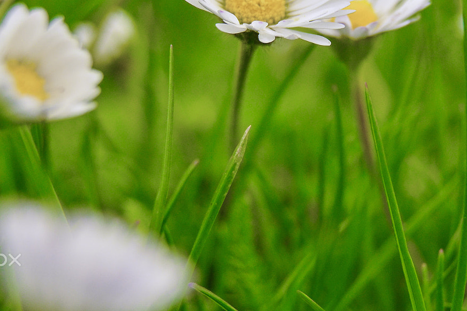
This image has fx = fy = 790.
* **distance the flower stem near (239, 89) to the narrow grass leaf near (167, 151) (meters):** 0.015
